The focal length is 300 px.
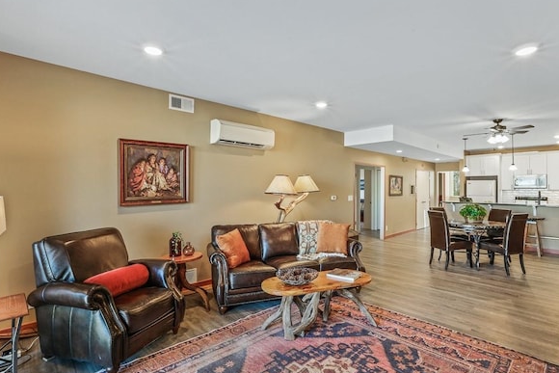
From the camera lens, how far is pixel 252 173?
186 inches

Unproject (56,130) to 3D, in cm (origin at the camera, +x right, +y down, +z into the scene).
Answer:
(-219, -55, 304)

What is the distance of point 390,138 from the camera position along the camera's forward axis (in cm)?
550

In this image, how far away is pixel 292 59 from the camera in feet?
9.30

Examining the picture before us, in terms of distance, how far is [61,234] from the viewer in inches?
115

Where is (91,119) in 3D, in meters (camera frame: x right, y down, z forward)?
(-1.98, -0.70, 3.25)

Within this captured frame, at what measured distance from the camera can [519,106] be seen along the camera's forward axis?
424cm

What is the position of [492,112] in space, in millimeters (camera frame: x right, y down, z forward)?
(3221, -1118, 4534)

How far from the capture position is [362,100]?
408cm

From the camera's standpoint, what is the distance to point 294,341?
8.56ft

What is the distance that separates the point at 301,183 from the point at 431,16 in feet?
9.94

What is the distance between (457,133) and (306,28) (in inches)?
203

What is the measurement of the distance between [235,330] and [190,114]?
8.86 ft

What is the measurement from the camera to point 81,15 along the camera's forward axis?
2.17 metres

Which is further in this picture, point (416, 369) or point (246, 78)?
point (246, 78)

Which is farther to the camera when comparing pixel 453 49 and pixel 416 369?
pixel 453 49

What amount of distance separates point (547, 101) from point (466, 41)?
260 cm

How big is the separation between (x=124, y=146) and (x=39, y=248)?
1.36 meters

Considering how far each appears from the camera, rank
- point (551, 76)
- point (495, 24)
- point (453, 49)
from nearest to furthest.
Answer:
1. point (495, 24)
2. point (453, 49)
3. point (551, 76)

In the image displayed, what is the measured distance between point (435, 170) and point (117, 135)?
9.73m

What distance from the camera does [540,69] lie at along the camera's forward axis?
9.71 ft

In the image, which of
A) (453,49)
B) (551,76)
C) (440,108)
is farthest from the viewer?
(440,108)
